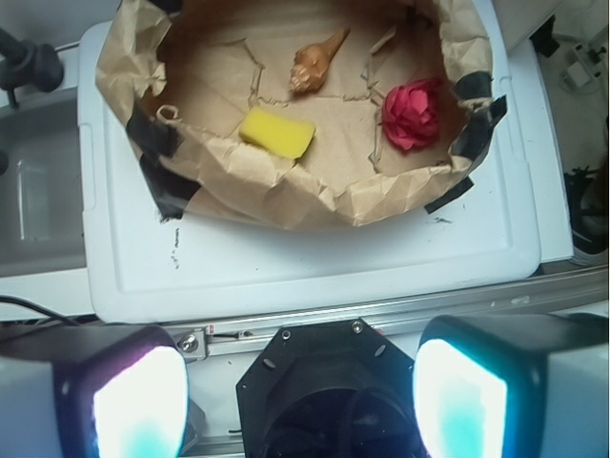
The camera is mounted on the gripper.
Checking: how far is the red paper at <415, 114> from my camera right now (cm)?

23.9

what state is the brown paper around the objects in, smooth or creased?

creased and wrinkled

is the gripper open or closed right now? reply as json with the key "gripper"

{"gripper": "open"}

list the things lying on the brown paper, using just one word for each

shell, sponge, flower

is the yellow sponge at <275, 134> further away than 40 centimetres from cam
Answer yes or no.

no

